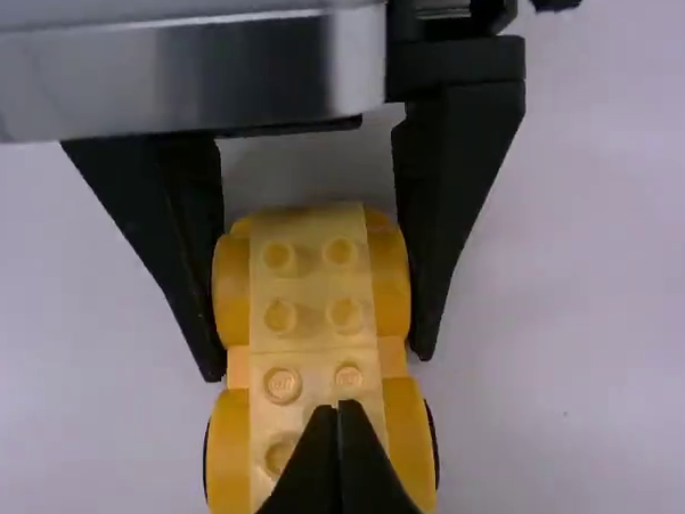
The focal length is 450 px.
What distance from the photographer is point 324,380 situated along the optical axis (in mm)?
106

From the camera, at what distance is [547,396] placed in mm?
141

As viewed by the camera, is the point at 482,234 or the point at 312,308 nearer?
the point at 312,308

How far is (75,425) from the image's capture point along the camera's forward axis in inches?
5.42

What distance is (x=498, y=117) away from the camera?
95mm

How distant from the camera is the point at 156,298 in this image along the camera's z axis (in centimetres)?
15.4

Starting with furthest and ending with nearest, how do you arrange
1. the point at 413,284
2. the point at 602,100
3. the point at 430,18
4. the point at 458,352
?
the point at 602,100
the point at 458,352
the point at 413,284
the point at 430,18

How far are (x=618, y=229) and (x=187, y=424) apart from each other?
16.4 centimetres

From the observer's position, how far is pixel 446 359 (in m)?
0.146

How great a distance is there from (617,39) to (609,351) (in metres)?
0.142

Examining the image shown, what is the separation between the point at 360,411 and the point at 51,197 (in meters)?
0.152

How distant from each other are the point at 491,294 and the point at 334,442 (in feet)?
0.321

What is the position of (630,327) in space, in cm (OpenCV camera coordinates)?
(9.7, 2.4, 15.0)

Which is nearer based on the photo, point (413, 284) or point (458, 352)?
point (413, 284)

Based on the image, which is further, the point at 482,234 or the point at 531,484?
the point at 482,234

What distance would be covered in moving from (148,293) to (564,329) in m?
0.142

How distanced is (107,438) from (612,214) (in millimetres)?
190

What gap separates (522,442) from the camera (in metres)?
0.136

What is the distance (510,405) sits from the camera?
140mm

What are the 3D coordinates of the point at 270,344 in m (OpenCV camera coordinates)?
(-0.018, 0.022, 0.110)

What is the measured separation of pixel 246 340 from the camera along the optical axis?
0.121m

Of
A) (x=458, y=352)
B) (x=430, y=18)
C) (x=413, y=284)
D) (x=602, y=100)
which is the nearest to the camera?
(x=430, y=18)

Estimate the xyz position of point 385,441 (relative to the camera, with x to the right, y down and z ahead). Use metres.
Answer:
(0.010, 0.043, 0.103)
